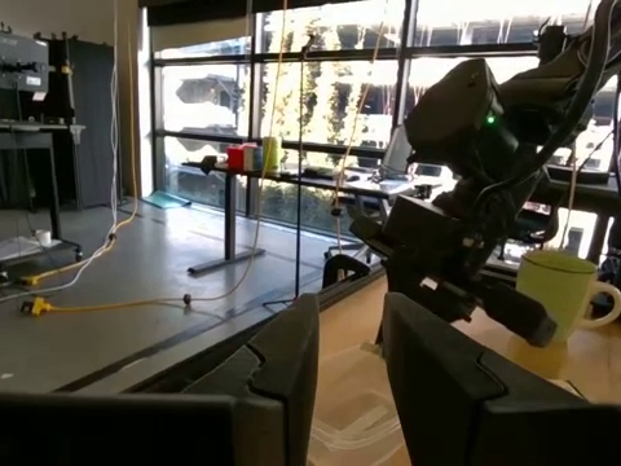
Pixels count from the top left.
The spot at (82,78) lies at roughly 3823 mm from the camera.
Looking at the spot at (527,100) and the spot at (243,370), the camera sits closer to the spot at (243,370).
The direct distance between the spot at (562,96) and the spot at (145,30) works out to 4901 mm.
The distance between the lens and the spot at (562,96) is 340 mm.
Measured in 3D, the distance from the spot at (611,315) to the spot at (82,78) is 4417 mm.
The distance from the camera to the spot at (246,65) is 3981 mm.
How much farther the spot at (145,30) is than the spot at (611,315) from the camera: 3840 mm.
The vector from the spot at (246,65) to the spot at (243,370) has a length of 4282 mm.
